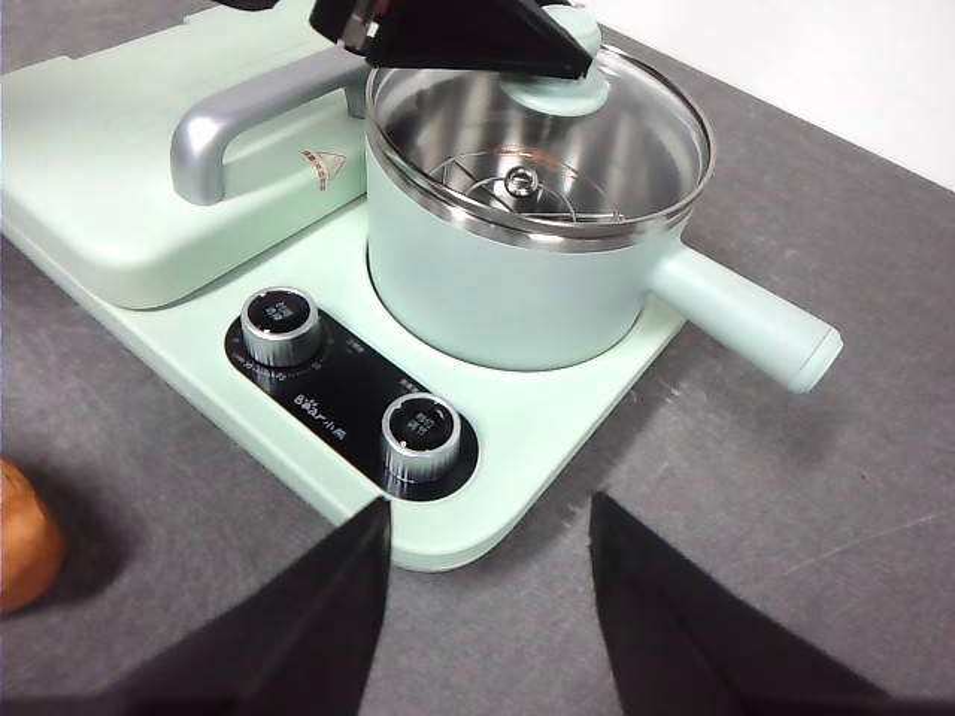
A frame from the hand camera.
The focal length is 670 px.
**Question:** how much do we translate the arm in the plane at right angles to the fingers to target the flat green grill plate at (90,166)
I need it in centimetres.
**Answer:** 19.2 centimetres to the left / 4.0 centimetres up

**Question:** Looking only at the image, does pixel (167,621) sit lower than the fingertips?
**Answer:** yes

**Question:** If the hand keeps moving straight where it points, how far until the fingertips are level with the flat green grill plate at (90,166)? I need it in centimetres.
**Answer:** 23.2 centimetres

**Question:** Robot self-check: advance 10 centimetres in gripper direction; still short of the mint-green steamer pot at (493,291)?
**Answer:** yes

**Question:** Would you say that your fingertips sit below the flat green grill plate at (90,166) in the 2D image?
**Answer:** yes

